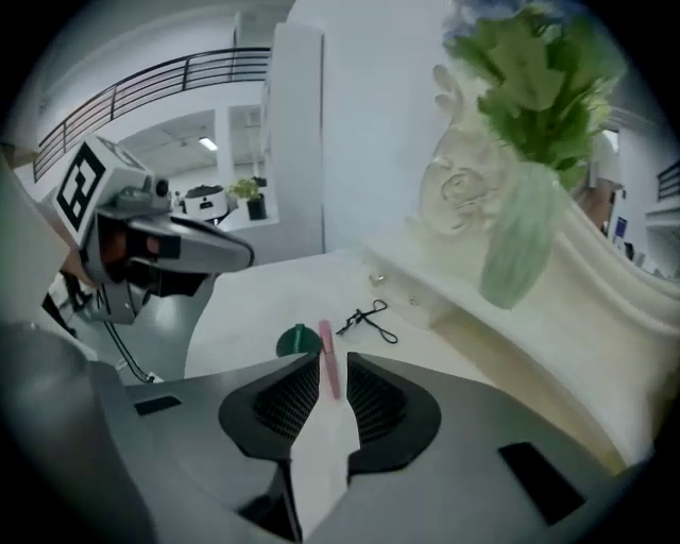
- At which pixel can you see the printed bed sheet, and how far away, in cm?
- I don't see any printed bed sheet in this image.
- Roughly how far is the pink stick at (327, 362) from the surface at (338, 181) in the actual scene? I need it in cm. Tell me briefly.
- I get 69.0 cm.
